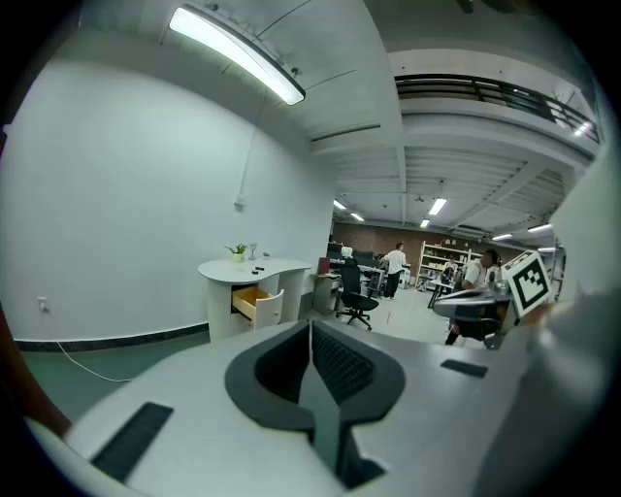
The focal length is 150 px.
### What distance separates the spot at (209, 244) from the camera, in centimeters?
117.3 cm

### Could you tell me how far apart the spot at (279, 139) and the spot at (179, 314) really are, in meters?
2.191 m

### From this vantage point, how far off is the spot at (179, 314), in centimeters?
98.6 cm

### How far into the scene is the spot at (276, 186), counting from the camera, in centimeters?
168.9 cm

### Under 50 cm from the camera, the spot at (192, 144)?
no

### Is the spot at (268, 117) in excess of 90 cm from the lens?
yes

